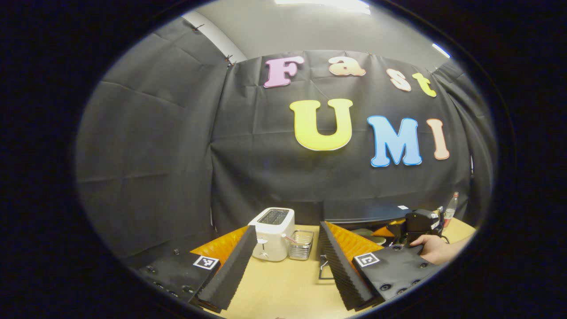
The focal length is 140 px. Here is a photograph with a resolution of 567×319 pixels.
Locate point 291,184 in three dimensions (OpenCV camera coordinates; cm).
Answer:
(4.2, 12.8, 72.5)

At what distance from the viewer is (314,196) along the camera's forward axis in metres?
0.69

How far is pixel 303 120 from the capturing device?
73.2cm

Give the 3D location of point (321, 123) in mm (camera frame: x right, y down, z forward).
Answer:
(203, -239, 719)

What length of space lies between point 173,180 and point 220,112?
1.932ft

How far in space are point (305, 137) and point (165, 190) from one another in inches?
29.77

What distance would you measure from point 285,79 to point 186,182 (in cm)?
93.5

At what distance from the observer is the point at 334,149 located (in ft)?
2.23

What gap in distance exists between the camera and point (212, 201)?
30.55 inches

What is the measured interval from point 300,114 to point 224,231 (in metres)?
0.95

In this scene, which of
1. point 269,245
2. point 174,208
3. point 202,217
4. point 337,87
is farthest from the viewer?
point 337,87

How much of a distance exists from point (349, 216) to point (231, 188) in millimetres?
647

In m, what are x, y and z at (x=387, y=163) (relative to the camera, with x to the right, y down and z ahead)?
(0.558, 0.005, 0.611)

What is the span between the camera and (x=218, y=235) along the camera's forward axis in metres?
0.77

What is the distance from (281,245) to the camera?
379 millimetres

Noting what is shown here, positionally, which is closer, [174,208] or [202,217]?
[174,208]

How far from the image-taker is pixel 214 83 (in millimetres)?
813

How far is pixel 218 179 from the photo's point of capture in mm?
768

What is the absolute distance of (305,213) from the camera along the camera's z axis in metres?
0.70

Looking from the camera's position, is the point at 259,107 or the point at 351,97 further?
the point at 259,107

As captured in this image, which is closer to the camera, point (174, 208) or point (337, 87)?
point (174, 208)

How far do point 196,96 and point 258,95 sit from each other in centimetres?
41.2

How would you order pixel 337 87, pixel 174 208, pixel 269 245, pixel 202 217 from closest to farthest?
pixel 269 245 < pixel 174 208 < pixel 202 217 < pixel 337 87
